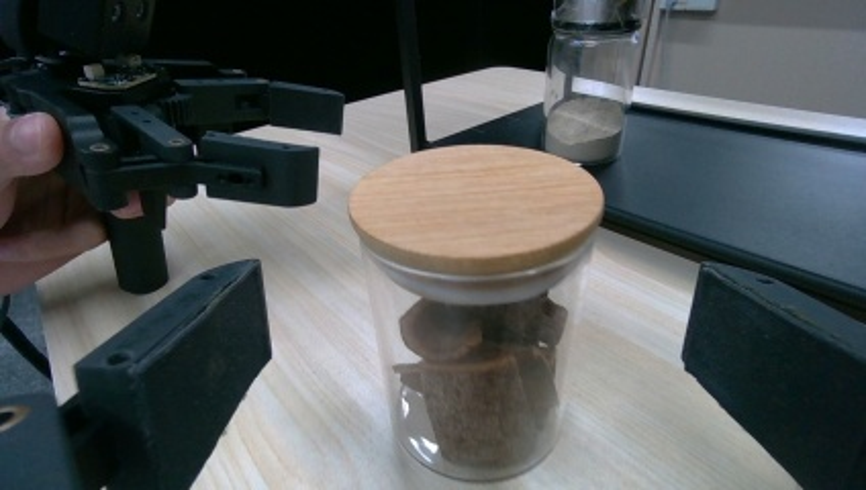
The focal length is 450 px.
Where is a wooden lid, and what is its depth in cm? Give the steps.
Pixel: (478, 209)
Edges: (350, 210), (601, 210)
Size in the image = 601 - 350 = 251 px
True size ≈ 6.2 cm
Distance = focal length * true size / size in the image = 450 * 6.2 / 251 = 11.1 cm
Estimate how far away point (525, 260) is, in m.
0.10
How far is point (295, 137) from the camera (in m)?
0.44
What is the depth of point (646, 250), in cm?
24.3
